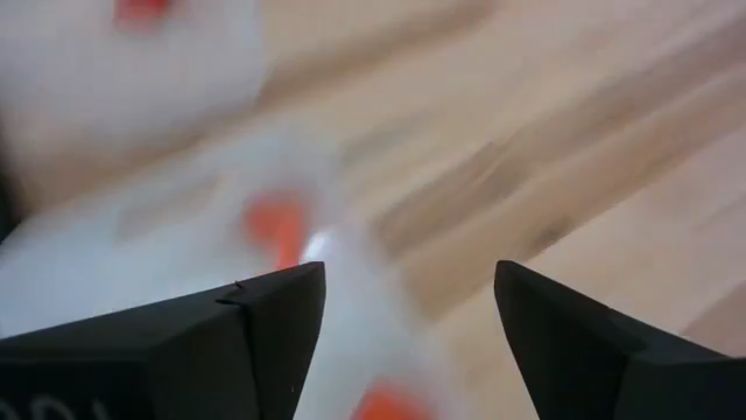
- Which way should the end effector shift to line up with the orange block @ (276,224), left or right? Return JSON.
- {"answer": "left"}
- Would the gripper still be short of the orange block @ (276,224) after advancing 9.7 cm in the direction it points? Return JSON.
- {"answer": true}
